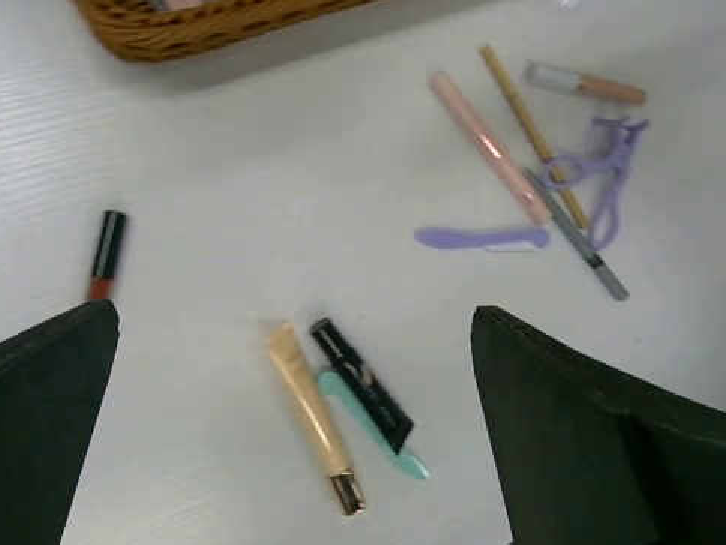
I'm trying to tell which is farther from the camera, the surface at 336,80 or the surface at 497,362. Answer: The surface at 336,80.
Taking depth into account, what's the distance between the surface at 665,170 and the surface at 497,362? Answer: About 0.424 meters.
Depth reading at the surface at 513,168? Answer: About 0.420 meters.
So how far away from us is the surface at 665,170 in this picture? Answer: About 0.485 meters.
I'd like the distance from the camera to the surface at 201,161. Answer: About 0.344 meters.
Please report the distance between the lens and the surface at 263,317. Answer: About 0.360 meters.
